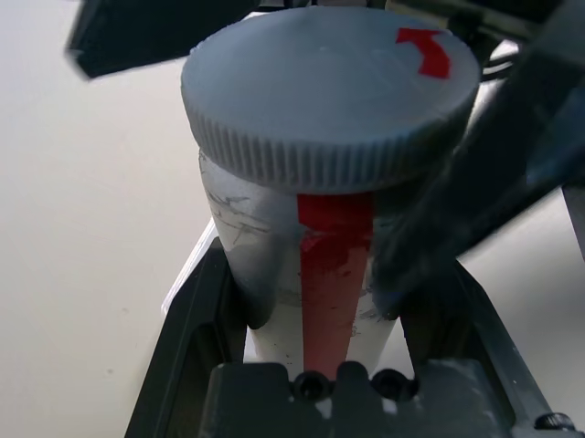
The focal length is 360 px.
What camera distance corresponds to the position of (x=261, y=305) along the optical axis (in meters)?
0.089

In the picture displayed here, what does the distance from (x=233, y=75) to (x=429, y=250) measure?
1.76 inches

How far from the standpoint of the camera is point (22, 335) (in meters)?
0.222

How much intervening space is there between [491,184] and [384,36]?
0.035 meters

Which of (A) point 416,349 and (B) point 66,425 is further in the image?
(B) point 66,425

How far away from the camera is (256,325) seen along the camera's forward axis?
10.0cm

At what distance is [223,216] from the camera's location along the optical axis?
2.90 inches

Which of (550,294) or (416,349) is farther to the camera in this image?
(550,294)

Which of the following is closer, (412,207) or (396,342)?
(412,207)

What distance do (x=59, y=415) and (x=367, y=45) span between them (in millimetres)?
233

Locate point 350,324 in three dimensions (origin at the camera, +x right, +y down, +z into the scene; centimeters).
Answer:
(1.4, 2.5, 8.8)

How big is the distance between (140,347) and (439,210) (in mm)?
215

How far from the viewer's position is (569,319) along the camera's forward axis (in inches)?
9.33

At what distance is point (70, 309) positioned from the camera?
0.235 metres

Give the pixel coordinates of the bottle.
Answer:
[315, 265]

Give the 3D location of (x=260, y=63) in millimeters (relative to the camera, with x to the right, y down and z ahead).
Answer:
(-6, -28, 64)

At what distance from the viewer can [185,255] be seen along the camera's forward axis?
268 millimetres

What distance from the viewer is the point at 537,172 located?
50 mm
